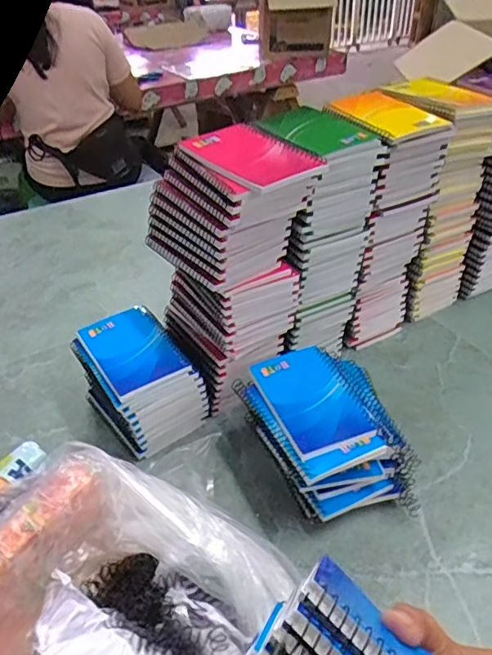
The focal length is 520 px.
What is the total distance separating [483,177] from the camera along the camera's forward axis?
67.6 cm

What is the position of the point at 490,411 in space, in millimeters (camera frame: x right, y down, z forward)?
(288, 99, 611)

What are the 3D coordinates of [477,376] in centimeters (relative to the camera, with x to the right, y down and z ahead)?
(29.6, 6.3, 66.3)

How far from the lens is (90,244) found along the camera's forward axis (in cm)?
99.4

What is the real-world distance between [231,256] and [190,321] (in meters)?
0.15

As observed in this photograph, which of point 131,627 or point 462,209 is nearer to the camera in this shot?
point 131,627

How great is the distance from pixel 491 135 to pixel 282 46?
2.15 meters

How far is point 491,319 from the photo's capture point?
0.76 m

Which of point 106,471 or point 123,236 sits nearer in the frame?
point 106,471

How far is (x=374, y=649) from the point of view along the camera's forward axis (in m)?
0.22

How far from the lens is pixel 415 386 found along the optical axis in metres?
0.65

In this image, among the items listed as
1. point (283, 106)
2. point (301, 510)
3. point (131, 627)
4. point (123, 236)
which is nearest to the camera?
point (131, 627)

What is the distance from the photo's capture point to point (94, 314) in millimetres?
813

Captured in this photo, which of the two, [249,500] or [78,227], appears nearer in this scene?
[249,500]

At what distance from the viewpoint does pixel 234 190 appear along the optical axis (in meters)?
0.45

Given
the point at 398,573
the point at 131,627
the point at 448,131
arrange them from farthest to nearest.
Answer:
1. the point at 448,131
2. the point at 398,573
3. the point at 131,627

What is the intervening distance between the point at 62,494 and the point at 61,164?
5.090 ft

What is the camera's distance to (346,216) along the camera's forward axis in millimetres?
548

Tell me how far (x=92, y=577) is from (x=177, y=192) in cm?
36.1

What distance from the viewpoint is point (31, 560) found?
0.38 metres

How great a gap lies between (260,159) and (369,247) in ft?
0.65

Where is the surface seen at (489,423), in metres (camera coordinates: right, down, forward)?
(0.281, 0.111, 0.597)

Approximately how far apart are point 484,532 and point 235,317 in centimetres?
31.4
